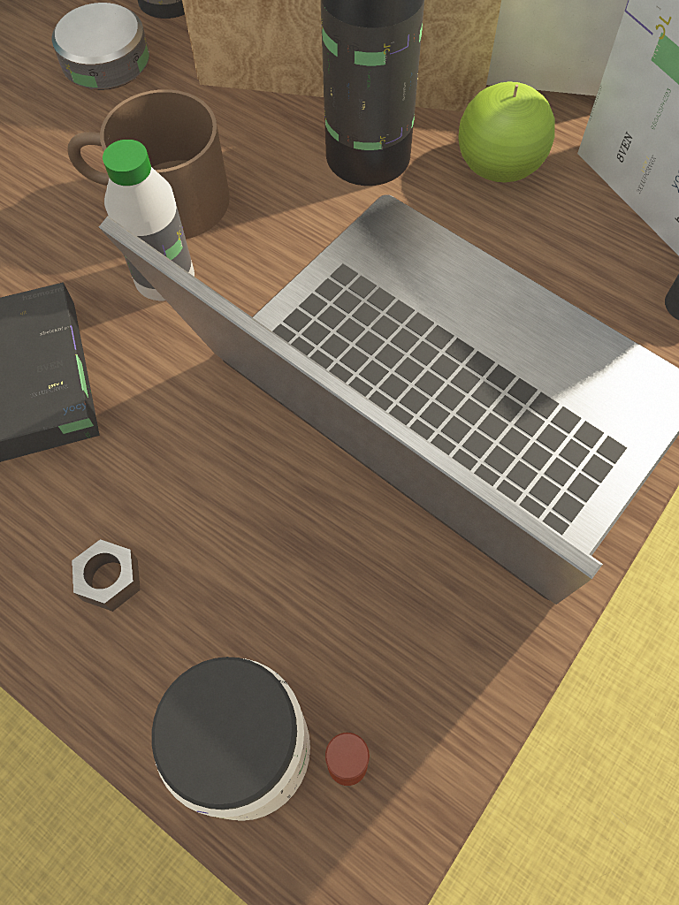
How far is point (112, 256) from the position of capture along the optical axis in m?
0.661

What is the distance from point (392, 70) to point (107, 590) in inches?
16.89

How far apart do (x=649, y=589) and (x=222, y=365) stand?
879mm

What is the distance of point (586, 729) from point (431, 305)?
0.776 meters

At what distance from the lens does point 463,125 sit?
65.5 centimetres

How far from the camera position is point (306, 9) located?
66.6cm

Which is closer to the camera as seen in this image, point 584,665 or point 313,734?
point 313,734

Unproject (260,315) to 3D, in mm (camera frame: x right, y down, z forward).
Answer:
(-62, -108, 618)

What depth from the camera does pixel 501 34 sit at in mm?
682

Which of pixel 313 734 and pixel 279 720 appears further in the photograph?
pixel 313 734

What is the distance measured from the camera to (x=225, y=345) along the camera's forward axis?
1.656 feet

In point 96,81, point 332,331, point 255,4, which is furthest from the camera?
point 96,81

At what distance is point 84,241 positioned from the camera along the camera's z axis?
2.192ft

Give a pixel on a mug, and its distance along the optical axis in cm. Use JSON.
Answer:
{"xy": [169, 145], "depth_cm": 68.7}

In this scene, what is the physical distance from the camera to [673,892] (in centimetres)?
103.9

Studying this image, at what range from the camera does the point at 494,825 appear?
107.7 cm

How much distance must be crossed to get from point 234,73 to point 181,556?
46.5 centimetres

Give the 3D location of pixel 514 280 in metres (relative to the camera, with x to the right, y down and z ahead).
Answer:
(0.140, -0.137, 0.630)

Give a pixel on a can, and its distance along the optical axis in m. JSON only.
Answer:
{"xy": [101, 46], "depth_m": 0.725}
